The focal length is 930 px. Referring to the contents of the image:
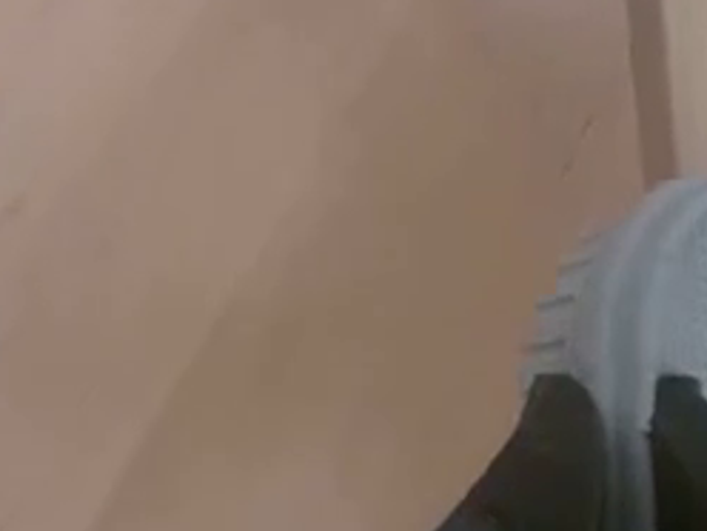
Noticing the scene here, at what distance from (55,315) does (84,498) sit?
0.049m

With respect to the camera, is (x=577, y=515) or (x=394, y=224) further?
(x=394, y=224)

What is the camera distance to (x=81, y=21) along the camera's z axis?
262 mm

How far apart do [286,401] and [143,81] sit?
9.5 centimetres

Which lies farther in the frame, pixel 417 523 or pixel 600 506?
pixel 417 523

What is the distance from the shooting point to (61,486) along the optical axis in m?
0.258

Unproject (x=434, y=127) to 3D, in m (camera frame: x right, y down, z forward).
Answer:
(0.025, -0.041, 0.276)

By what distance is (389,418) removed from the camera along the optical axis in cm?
27.2

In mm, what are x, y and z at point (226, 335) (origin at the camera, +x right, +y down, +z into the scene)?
(-34, 19, 265)

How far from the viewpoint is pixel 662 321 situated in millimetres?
100

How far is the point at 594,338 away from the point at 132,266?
0.605 feet

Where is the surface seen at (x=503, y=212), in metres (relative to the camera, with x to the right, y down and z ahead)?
(0.046, -0.016, 0.278)

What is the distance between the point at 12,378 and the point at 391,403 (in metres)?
0.100

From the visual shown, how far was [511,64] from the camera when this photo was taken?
280 mm

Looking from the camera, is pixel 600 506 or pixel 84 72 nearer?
pixel 600 506

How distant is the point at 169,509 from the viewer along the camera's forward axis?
0.860ft

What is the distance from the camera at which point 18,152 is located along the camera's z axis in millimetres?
259

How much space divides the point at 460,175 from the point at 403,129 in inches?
0.85

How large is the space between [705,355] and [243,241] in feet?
0.588

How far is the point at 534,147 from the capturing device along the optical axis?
280 mm

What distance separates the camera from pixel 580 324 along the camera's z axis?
0.102 m
